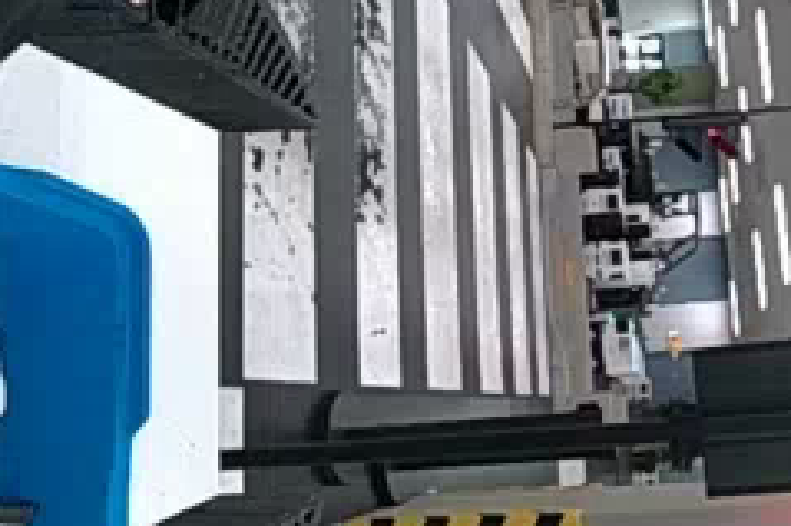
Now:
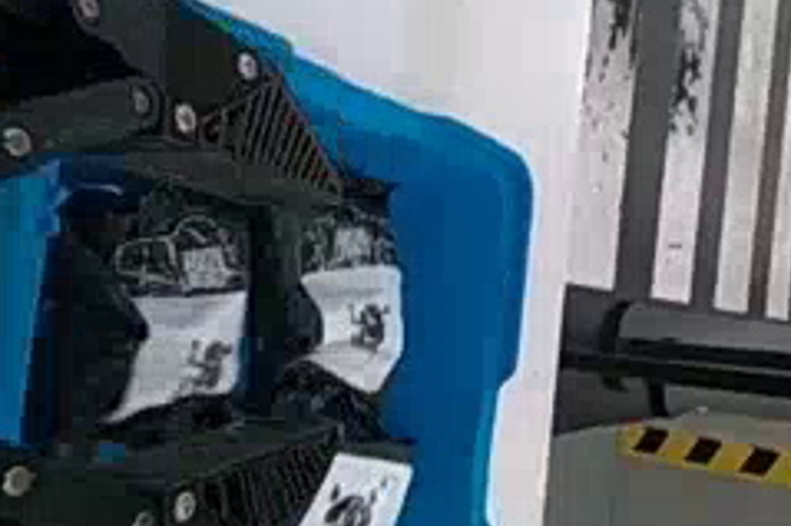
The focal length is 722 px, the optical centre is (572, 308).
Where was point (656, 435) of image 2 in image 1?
[382, 524]
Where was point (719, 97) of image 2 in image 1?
[405, 186]
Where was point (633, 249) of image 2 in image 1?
[334, 339]
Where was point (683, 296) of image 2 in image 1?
[394, 380]
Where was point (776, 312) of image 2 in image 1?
[491, 386]
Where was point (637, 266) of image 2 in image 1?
[340, 355]
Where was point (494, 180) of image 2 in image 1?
[103, 233]
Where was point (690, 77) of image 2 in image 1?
[373, 168]
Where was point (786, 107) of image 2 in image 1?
[474, 193]
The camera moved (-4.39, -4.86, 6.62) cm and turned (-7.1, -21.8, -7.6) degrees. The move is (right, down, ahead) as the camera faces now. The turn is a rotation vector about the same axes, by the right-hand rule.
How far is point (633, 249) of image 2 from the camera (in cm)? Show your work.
Same point in image 1: (334, 339)
Lens distortion: small
With the camera's turn undone = (334, 339) rotated by (7.1, 21.8, 7.6) degrees = (620, 237)
Disparity in x = 620 - 633 = -13 px
Pixels from centre = 620 - 572 = 48 px
Depth = (focal length * move right - pixels from centre * move ahead) / disparity = (722 * (-4.39) - 48 * 6.62) / (-13) = (-3169.58 - 317.76) / (-13) = -3487.34 / (-13) = 268.3 cm
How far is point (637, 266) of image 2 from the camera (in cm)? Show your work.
Same point in image 1: (340, 355)
Lens distortion: small
With the camera's turn undone = (340, 355) rotated by (7.1, 21.8, 7.6) degrees = (624, 253)
Disparity in x = 624 - 637 = -13 px
Pixels from centre = 624 - 572 = 52 px
Depth = (focal length * move right - pixels from centre * move ahead) / disparity = (722 * (-4.39) - 52 * 6.62) / (-13) = (-3169.58 - 344.24) / (-13) = -3513.82 / (-13) = 270.3 cm
